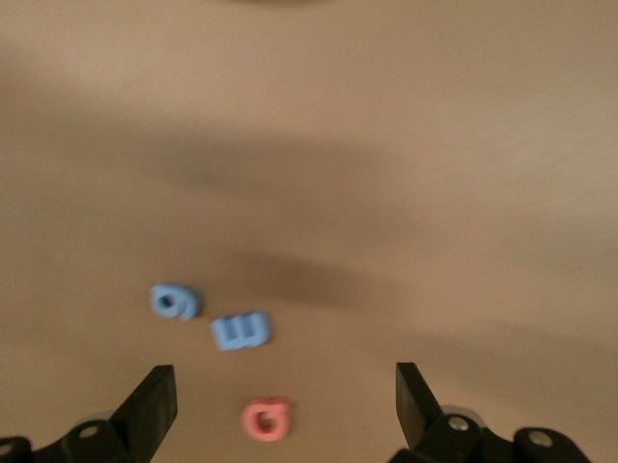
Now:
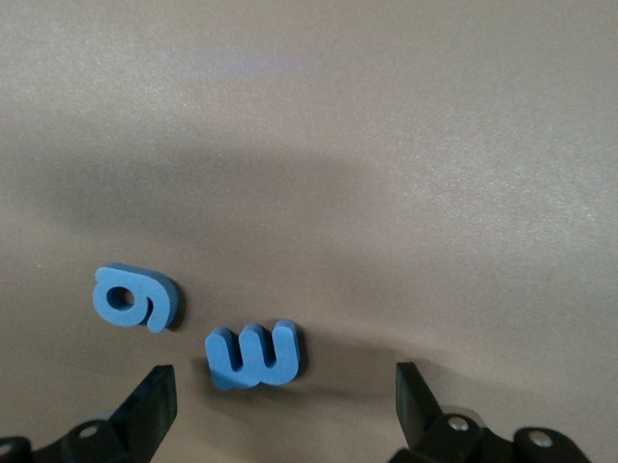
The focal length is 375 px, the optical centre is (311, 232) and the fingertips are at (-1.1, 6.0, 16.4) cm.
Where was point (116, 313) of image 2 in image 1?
[164, 310]
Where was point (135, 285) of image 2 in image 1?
[175, 293]
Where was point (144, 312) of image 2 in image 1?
[179, 308]
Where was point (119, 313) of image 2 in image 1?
[166, 310]
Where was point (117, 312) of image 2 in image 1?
[165, 309]
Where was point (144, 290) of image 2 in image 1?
[180, 296]
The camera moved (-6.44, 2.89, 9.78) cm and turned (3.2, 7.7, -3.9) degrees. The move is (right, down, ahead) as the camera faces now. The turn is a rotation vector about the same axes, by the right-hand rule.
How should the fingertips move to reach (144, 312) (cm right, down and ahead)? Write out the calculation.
In image 1: (179, 308)
Lens distortion: small
With the camera's turn undone = (179, 308) rotated by (-3.2, -7.7, 3.9) degrees = (111, 324)
Shift in x = 111 - 144 = -33 px
Pixels from centre = 111 - 311 = -200 px
Depth = (focal length × move right - pixels from centre × move ahead) / shift = (375 × (-6.44) - (-200) × 9.78) / (-33) = (-2415 - (-1956)) / (-33) = -459 / (-33) = 13.9 cm
Right of the camera = (x - centre x) × depth / focal length = (144 - 311) × 13.9 / 375 = -6.2 cm
Down from the camera = (y - centre y) × depth / focal length = (312 - 232) × 13.9 / 375 = 3.0 cm
From the fingertips = (right, down, depth) - fingertips = (-6.2, 3.0, 13.9) - (-1.1, 6.0, 16.4) = (-5.1, -3.0, -2.5) cm
Between the fingers? no
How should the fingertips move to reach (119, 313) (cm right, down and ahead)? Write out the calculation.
In image 1: (166, 310)
Lens distortion: small
With the camera's turn undone = (166, 310) rotated by (-3.2, -7.7, 3.9) degrees = (96, 325)
Shift in x = 96 - 119 = -23 px
Pixels from centre = 96 - 311 = -215 px
Depth = (focal length × move right - pixels from centre × move ahead) / shift = (375 × (-6.44) - (-215) × 9.78) / (-23) = (-2415 - (-2102.7)) / (-23) = -312.3 / (-23) = 13.6 cm
Right of the camera = (x - centre x) × depth / focal length = (119 - 311) × 13.6 / 375 = -7.0 cm
Down from the camera = (y - centre y) × depth / focal length = (313 - 232) × 13.6 / 375 = 2.9 cm
From the fingertips = (right, down, depth) - fingertips = (-7.0, 2.9, 13.6) - (-1.1, 6.0, 16.4) = (-5.9, -3.1, -2.8) cm
Between the fingers? no
